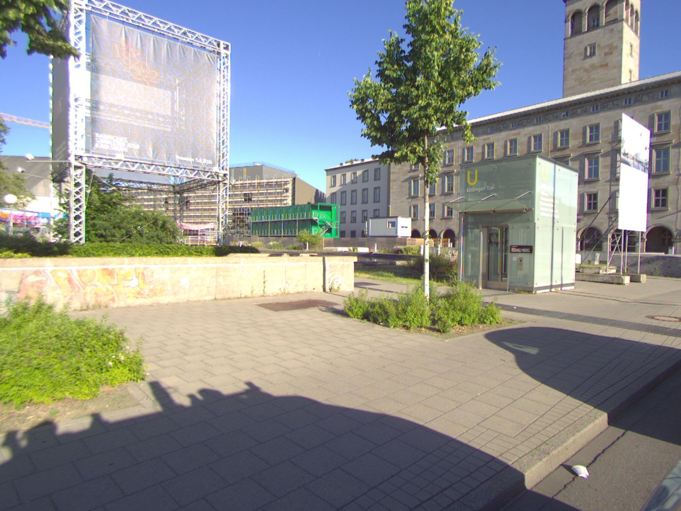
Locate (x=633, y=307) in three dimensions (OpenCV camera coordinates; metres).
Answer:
(7.04, 1.19, 10.06)

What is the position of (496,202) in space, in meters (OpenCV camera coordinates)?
(5.17, -1.67, 13.89)

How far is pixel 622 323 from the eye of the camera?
7.92 metres

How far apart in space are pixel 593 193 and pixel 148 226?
189 feet

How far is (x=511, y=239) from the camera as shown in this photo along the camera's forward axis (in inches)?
541

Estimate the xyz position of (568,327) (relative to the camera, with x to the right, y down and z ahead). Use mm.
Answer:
(4076, 1242, 7507)

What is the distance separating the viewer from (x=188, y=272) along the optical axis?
9.11 meters

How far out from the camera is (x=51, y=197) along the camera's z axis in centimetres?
1713

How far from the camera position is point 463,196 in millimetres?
15041

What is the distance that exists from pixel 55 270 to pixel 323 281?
6.00m

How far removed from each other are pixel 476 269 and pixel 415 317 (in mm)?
8333

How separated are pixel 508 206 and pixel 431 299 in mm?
6841

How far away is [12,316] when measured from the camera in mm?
4756

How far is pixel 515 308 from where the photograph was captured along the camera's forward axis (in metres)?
9.57

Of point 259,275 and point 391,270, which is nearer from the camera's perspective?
point 259,275

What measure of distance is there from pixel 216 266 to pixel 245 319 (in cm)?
259

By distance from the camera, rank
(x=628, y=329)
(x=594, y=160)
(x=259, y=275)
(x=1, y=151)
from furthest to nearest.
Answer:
(x=1, y=151) → (x=594, y=160) → (x=259, y=275) → (x=628, y=329)

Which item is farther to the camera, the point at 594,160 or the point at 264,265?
the point at 594,160

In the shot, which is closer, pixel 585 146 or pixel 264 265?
pixel 264 265

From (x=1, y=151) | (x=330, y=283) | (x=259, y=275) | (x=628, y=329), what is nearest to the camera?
(x=628, y=329)

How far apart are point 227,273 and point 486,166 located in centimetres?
951

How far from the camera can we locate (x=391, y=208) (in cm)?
7811

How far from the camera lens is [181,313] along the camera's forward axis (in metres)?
7.67
